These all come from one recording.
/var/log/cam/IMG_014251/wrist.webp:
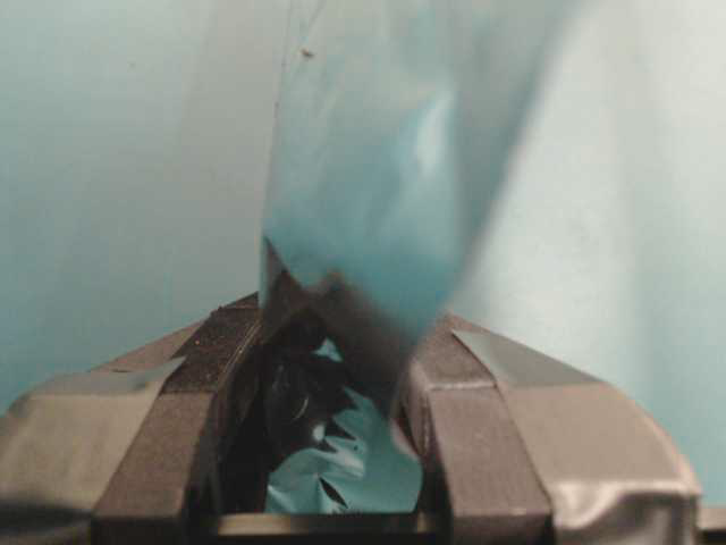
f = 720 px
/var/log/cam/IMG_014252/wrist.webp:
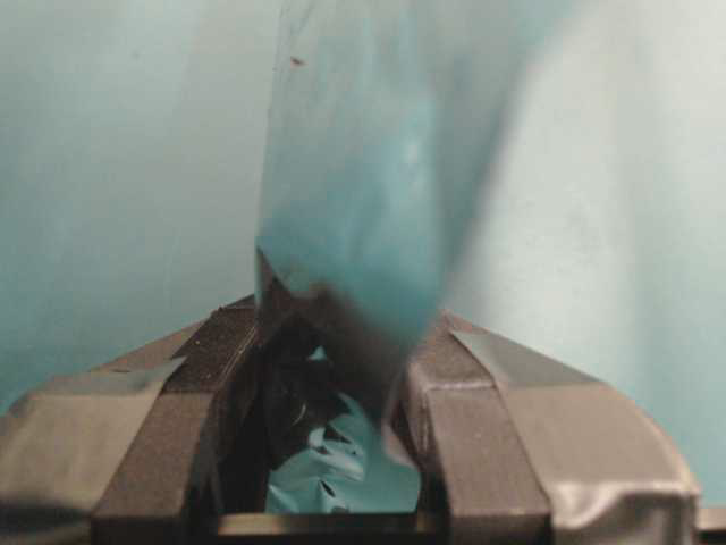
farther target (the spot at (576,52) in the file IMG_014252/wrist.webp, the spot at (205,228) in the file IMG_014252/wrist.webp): The spot at (576,52) in the file IMG_014252/wrist.webp
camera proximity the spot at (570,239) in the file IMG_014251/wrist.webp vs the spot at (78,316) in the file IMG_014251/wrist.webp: The spot at (78,316) in the file IMG_014251/wrist.webp
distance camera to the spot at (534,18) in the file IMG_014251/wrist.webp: 22.7cm
